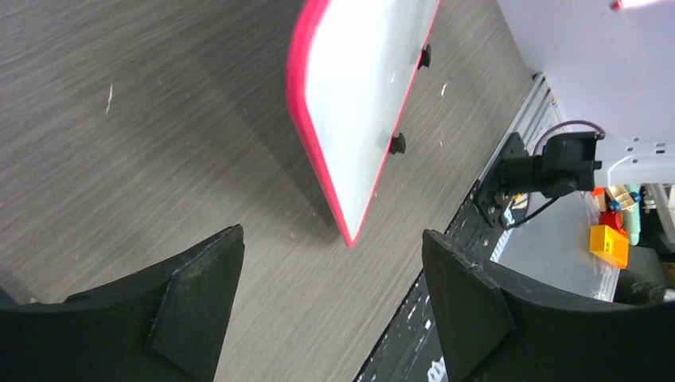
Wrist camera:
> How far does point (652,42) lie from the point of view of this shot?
Roughly 60.5cm from the viewpoint.
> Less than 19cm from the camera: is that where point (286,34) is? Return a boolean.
false
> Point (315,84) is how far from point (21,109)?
Just about 24.7cm.
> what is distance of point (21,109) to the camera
Roughly 24.5cm.
